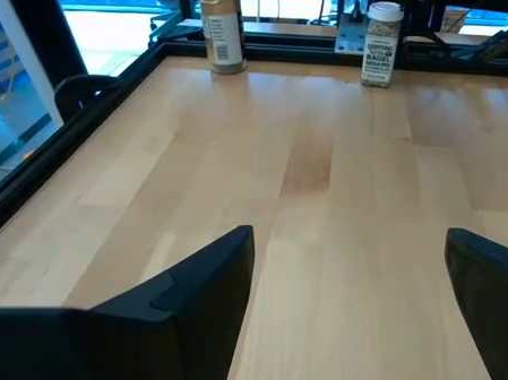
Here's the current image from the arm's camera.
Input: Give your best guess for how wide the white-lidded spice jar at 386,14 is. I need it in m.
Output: 0.044
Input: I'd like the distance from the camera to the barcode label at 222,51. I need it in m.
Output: 0.530
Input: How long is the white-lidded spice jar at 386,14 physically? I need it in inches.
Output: 4.4
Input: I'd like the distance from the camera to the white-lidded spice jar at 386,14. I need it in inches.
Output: 18.6
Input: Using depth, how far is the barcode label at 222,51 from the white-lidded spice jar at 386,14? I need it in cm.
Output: 23.5
